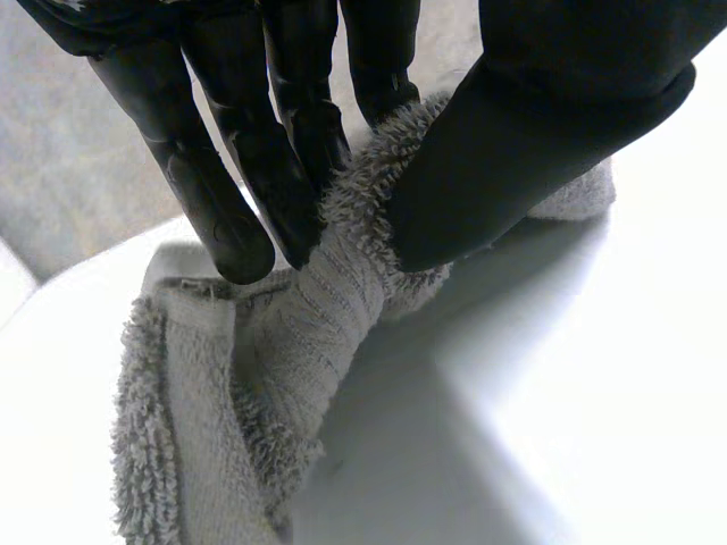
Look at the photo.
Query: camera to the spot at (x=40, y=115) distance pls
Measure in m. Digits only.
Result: 0.581
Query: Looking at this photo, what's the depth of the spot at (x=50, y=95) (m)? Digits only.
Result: 0.577
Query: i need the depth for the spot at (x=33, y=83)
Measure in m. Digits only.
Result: 0.567
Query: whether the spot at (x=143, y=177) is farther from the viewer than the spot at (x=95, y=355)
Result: yes
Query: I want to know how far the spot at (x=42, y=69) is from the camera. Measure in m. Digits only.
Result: 0.565
